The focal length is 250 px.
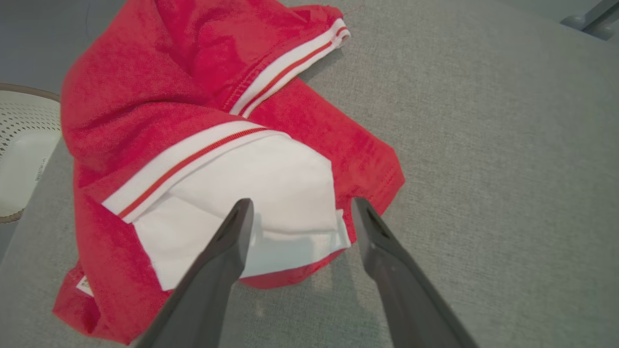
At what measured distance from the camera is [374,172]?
0.156 meters

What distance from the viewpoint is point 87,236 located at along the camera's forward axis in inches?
5.47

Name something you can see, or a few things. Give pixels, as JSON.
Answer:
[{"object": "pale perforated basket", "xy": [11, 146]}]

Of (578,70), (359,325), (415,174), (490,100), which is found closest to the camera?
(359,325)

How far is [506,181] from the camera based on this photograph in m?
0.173

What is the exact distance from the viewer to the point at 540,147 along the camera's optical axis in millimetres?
185

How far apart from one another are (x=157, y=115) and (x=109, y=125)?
0.079 ft

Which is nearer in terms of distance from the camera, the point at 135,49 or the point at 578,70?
the point at 135,49

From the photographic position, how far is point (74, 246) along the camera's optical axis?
160 mm

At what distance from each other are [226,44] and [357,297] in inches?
6.89

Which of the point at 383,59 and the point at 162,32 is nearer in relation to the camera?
the point at 162,32

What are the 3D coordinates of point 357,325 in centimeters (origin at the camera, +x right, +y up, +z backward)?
(2.8, -8.9, -14.6)

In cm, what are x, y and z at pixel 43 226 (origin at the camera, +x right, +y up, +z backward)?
(-19.0, -3.7, -16.7)

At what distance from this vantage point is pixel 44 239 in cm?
16.4

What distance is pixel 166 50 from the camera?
0.417 ft

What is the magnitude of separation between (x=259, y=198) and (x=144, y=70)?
87mm

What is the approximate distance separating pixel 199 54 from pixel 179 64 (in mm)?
17

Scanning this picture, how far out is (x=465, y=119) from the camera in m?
0.187
